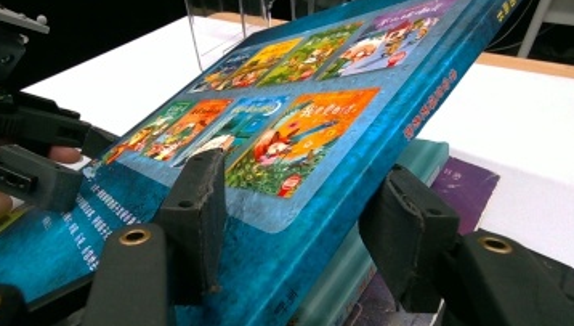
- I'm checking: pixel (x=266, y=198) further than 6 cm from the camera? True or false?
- true
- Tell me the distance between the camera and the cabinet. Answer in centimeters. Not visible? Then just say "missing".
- missing
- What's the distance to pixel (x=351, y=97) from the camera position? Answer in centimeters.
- 12.3 cm
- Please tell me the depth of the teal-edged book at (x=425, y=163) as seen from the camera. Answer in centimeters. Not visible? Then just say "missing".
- 18.5 cm
